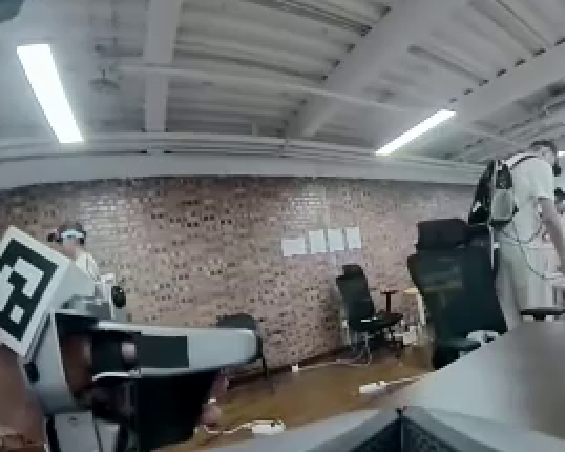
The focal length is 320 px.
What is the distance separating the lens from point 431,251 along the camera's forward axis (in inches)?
56.42

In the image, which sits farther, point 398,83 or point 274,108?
point 274,108

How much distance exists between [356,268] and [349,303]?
0.480 m

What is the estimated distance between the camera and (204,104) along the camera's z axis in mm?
3501

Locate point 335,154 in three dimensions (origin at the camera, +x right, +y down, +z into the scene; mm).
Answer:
(653, -940, 4102)

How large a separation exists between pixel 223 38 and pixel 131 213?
1.951m

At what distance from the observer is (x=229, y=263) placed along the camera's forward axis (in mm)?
3691

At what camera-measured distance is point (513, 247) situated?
4.727 feet

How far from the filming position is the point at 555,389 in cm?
40.1

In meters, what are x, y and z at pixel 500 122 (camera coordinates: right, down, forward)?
(3.086, -1.631, 3.805)

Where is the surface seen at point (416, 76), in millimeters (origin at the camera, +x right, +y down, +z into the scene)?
(1321, -1629, 3002)

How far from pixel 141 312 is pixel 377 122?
3.544 metres

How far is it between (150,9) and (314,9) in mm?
1167

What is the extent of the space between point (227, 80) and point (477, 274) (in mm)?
2198

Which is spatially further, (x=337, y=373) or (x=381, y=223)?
(x=381, y=223)

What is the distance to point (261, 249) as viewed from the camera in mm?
3845

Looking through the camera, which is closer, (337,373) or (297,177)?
(337,373)

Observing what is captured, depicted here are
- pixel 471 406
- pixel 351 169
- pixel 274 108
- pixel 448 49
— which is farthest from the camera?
pixel 351 169

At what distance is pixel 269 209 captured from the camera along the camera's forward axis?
3.980 m

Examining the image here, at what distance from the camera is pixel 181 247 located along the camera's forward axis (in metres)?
3.560

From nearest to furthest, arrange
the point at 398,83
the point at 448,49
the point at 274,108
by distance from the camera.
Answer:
the point at 448,49 < the point at 398,83 < the point at 274,108

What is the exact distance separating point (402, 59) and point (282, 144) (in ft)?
5.161

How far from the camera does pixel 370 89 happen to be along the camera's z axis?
3.294 meters
